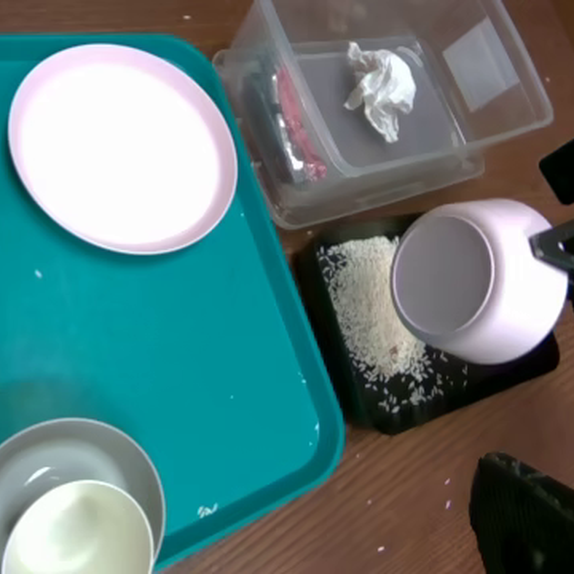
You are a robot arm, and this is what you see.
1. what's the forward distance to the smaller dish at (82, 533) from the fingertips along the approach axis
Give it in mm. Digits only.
137
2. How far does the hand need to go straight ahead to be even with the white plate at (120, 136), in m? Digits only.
0.371
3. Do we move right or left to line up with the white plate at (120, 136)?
left
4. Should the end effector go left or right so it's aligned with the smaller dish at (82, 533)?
left
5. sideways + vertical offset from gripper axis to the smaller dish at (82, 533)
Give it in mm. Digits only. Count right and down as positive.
-84, 190
